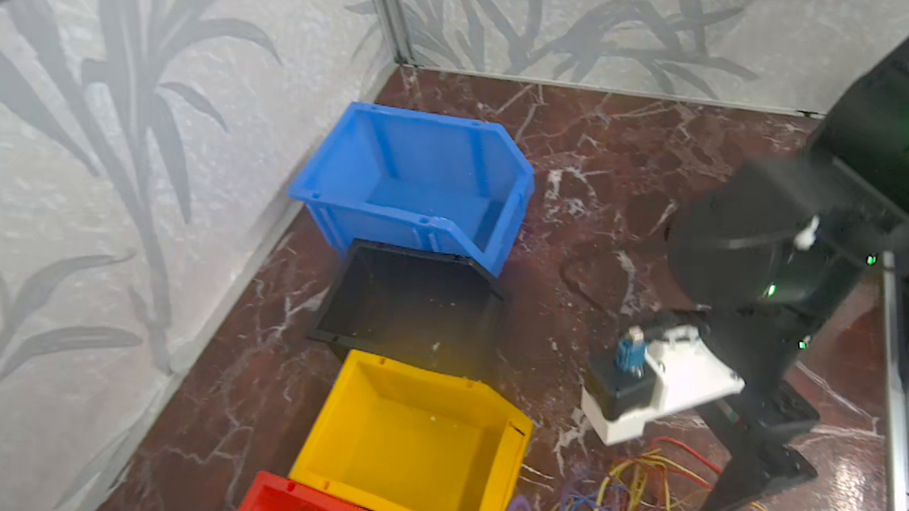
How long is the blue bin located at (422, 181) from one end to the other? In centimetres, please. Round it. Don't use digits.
Twenty-six centimetres
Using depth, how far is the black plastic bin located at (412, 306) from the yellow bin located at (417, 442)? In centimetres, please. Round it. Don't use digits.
Fifteen centimetres
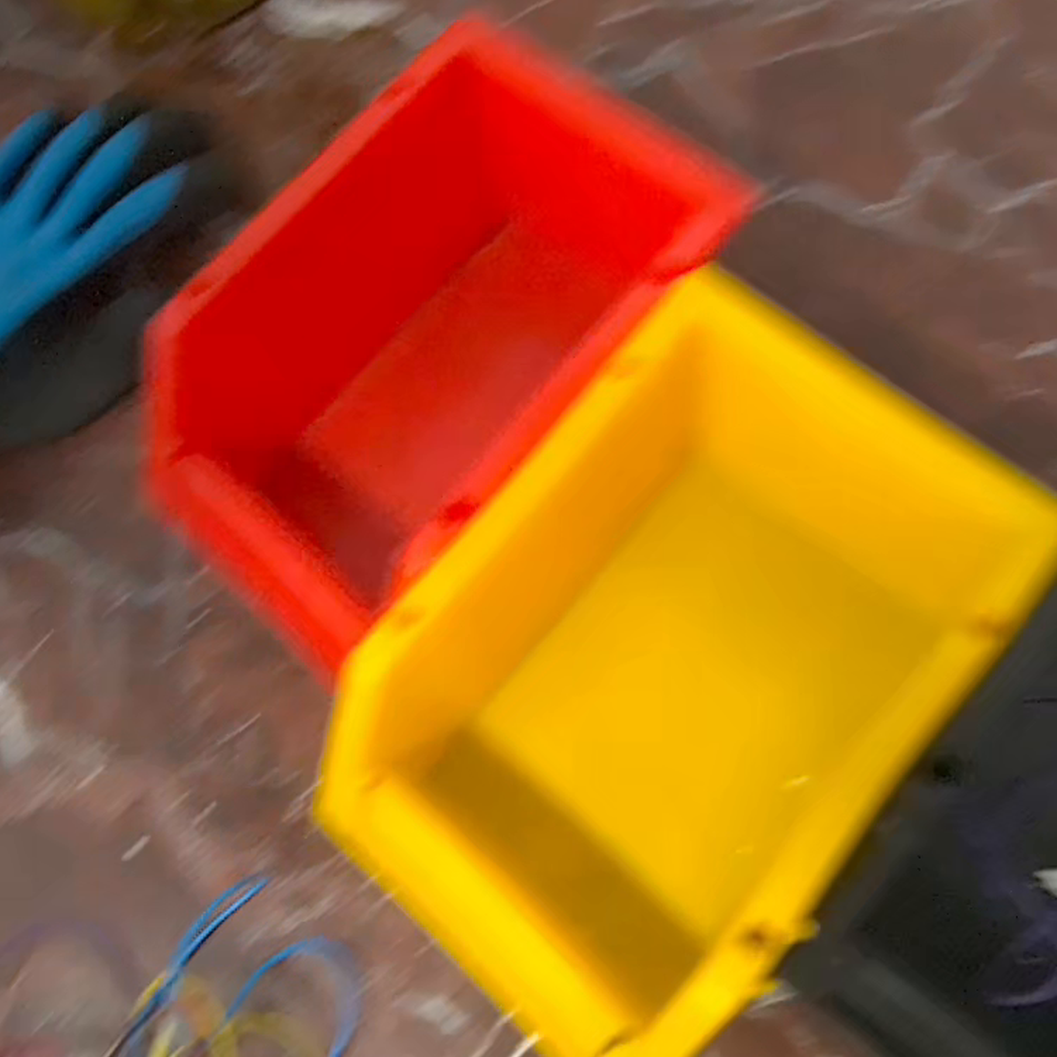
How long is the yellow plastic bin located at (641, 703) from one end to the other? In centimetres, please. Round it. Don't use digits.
Nineteen centimetres
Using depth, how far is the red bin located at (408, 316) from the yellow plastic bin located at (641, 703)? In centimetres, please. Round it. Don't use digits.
Seventeen centimetres
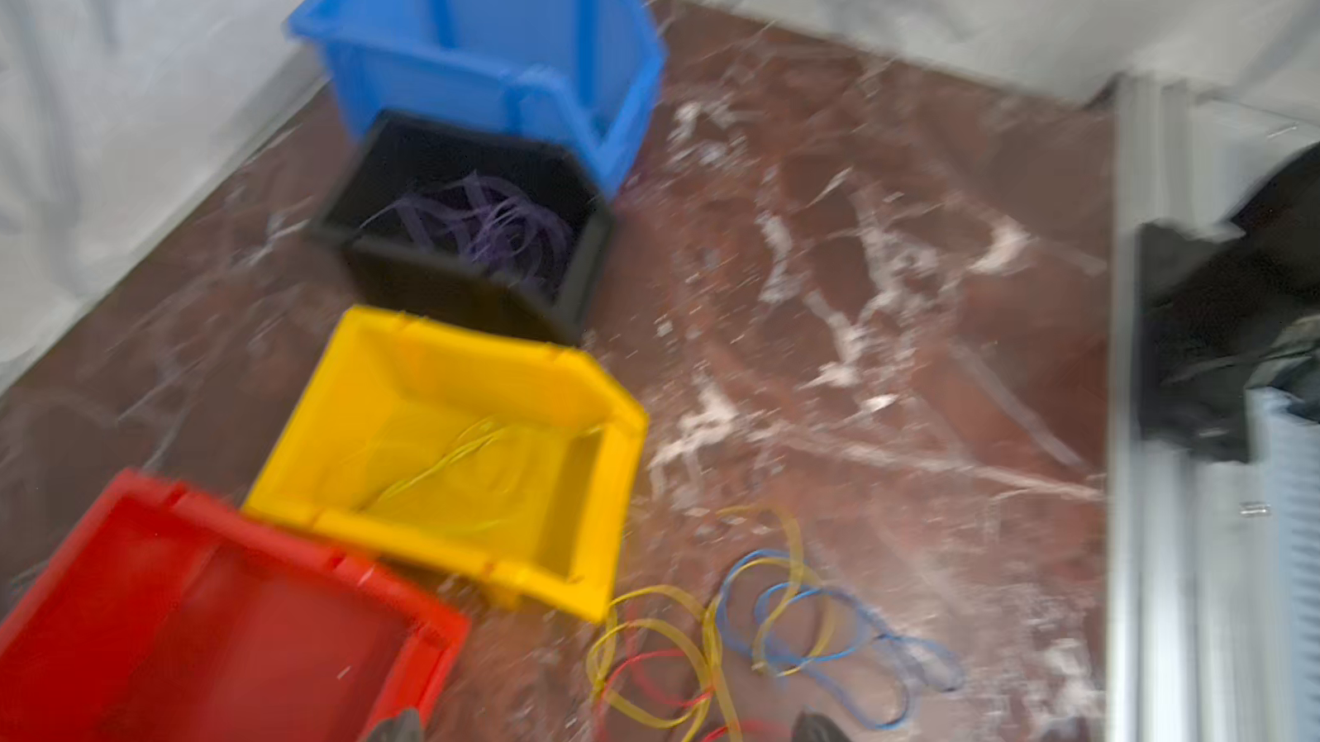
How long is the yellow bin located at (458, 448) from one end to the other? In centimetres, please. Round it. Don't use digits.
Eighteen centimetres
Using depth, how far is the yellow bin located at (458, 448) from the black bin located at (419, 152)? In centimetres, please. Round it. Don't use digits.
Twenty-one centimetres
